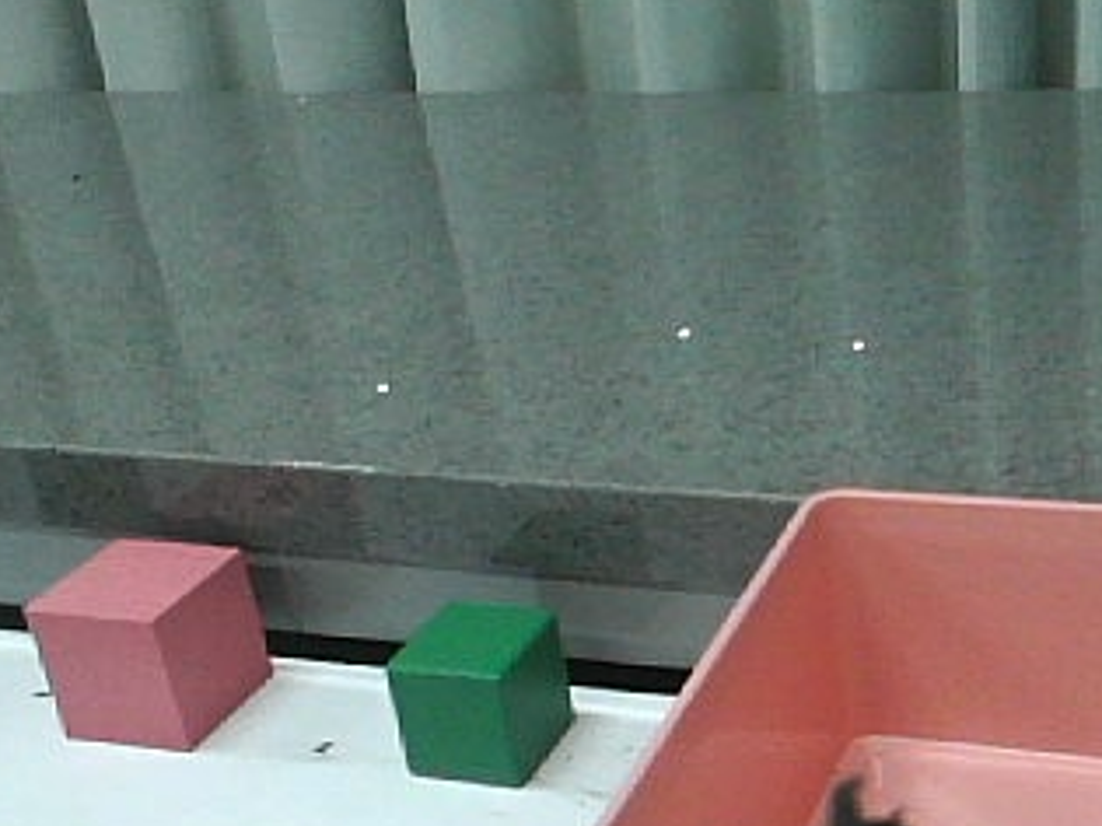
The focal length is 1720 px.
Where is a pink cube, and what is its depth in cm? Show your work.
Pixel: (148, 635)
Opposite edges: (123, 544), (179, 747)
Span in pixels = √((179 - 123)² + (747 - 544)²) = 211 px
Actual span ≈ 8.9 cm
Depth = focal length × actual span / span in pixels = 1720 × 8.9 / 211 = 72.5 cm
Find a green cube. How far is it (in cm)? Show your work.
Pixel: (484, 698)
Opposite edges: (481, 603), (481, 782)
Span in pixels = 782 - 603 = 179 px
Actual span ≈ 6.8 cm
Depth = focal length × actual span / span in pixels = 1720 × 6.8 / 179 = 65.3 cm
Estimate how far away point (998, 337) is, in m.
0.76
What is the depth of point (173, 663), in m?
0.67
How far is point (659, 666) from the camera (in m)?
0.70
